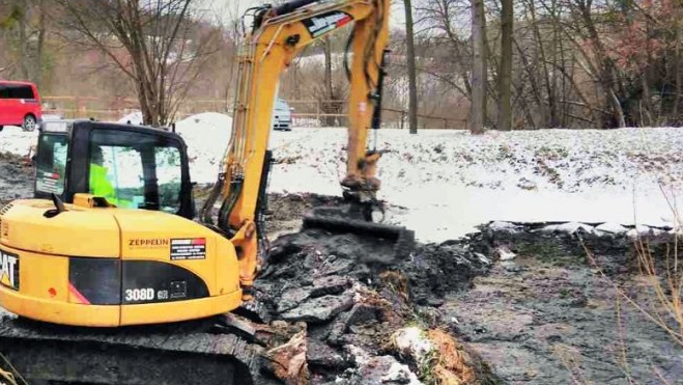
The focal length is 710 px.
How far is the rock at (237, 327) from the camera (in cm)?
623.4
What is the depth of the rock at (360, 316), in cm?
698.8
